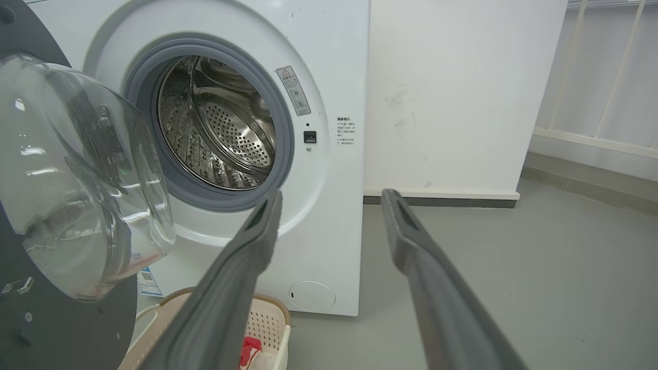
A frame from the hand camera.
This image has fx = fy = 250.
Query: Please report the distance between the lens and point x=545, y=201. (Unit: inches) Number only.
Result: 44.4
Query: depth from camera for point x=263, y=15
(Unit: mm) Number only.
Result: 358
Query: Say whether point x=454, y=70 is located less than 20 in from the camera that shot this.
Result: no
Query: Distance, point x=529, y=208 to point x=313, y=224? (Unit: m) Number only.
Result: 1.062
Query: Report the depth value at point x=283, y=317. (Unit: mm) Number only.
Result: 519
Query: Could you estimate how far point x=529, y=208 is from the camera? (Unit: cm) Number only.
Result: 108.5
